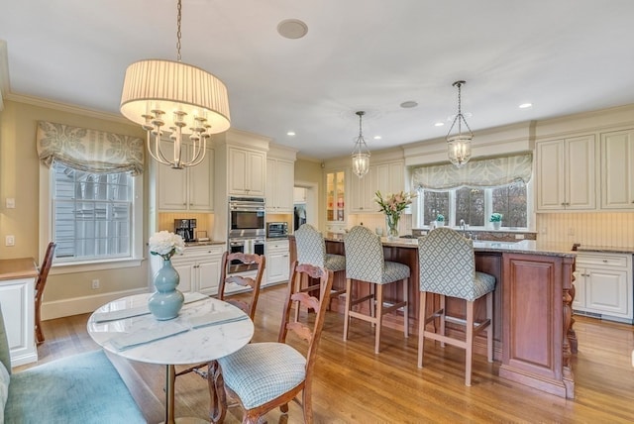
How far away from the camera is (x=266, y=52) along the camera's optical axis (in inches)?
101

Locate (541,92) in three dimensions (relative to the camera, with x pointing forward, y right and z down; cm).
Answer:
(336, 249, -132)

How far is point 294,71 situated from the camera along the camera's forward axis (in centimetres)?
291

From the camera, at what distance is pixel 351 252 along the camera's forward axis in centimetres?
314

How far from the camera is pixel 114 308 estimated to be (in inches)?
71.3

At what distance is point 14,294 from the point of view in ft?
8.54

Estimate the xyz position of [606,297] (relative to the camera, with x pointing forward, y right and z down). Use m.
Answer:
(3.71, 3.56, 1.05)

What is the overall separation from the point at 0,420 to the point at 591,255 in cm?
533

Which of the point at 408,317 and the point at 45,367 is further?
the point at 408,317

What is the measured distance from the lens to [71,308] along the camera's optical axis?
3.88 m

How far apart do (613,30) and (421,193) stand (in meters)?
3.86

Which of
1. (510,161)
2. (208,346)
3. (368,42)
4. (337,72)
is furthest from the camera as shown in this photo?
(510,161)

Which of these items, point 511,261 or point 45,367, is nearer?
point 45,367

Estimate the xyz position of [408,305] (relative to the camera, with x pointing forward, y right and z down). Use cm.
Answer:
(332, 100, 103)

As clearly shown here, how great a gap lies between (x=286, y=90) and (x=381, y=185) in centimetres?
341

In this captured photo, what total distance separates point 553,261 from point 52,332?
4863mm

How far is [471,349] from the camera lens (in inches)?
93.0

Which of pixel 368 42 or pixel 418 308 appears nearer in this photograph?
pixel 368 42

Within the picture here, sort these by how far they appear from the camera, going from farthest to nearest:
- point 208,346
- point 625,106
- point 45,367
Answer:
1. point 625,106
2. point 45,367
3. point 208,346

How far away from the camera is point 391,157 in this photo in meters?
6.11

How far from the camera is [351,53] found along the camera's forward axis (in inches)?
102

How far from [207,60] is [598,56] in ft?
11.2

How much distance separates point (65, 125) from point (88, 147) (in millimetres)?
332
